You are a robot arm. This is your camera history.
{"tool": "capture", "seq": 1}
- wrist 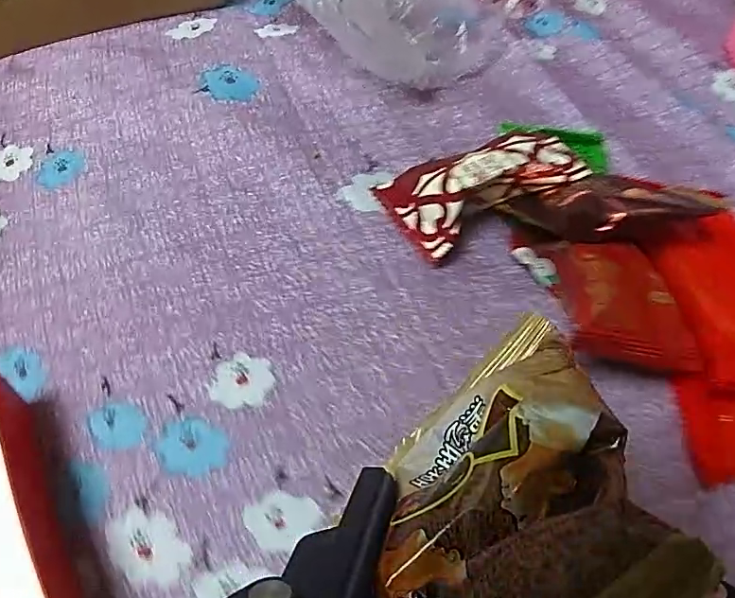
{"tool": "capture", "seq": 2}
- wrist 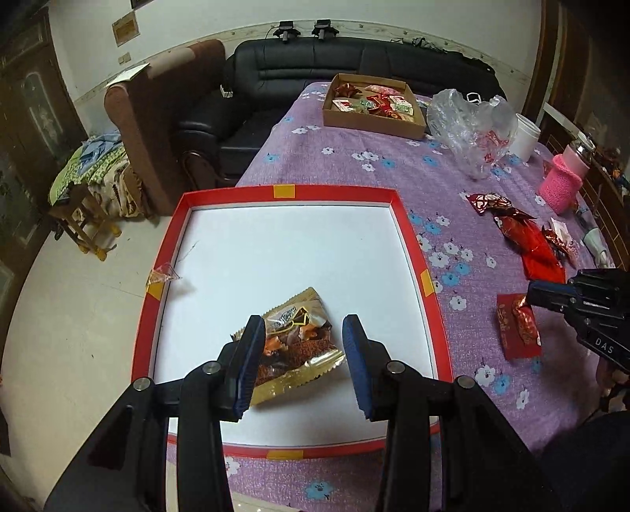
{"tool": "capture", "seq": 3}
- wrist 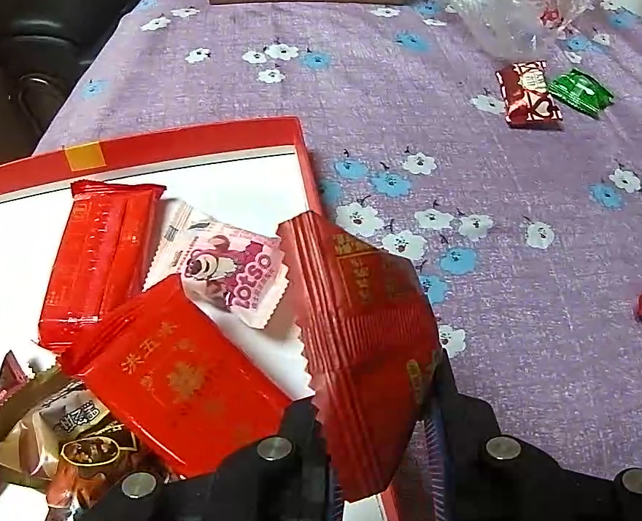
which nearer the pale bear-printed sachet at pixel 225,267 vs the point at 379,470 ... the point at 379,470
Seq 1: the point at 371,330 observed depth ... 7.3 inches
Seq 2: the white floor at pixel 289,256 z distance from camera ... 9.6 inches
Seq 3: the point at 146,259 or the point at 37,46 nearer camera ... the point at 146,259
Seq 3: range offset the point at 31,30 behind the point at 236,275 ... 28.2 inches
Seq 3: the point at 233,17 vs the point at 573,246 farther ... the point at 233,17
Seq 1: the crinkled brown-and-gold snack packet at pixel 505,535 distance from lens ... 3.8 inches
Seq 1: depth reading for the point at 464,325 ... 7.4 inches
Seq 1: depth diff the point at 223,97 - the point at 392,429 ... 2.8 inches
